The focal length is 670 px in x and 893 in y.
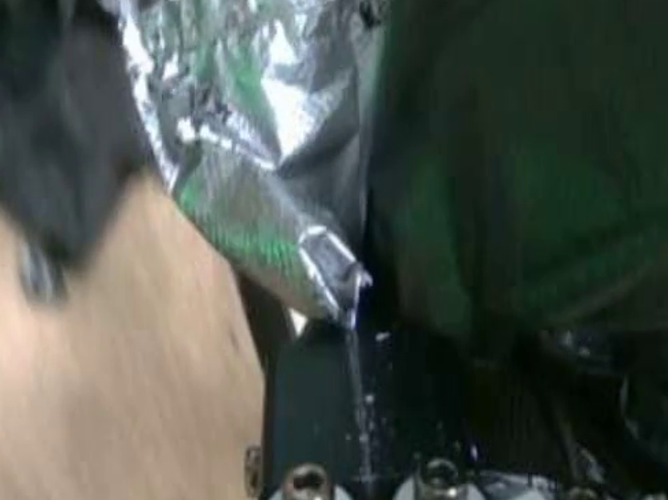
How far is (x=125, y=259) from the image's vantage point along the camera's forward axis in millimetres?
629

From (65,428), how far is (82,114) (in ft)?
0.83

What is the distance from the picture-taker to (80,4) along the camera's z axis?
711 mm

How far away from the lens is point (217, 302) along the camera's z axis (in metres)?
0.70

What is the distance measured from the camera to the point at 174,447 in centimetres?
55.5

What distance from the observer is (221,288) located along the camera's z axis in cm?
71.5

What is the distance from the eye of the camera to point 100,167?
621mm

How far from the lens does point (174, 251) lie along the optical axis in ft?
2.25

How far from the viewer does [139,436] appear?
53.4 centimetres

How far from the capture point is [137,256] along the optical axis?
644 mm

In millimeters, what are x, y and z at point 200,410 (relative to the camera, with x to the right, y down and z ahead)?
(-122, 109, 598)

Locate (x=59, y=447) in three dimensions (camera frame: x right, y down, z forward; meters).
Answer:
(-0.201, 0.108, 0.475)

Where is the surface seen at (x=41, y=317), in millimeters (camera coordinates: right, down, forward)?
(-236, 41, 523)
